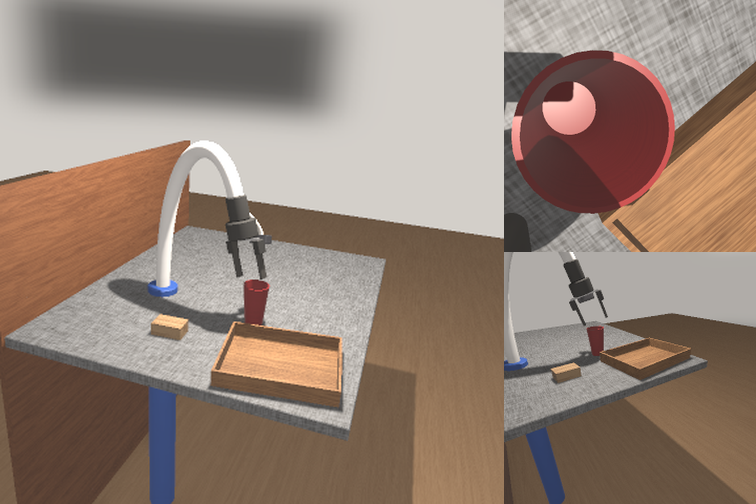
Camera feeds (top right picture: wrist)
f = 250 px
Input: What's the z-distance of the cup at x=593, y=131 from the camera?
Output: About 0.201 metres from the camera.
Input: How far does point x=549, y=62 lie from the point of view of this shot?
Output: Somewhere near 0.199 metres.
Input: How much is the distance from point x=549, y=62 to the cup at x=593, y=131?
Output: The distance is about 0.064 metres.
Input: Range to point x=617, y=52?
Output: The depth is 0.217 metres.
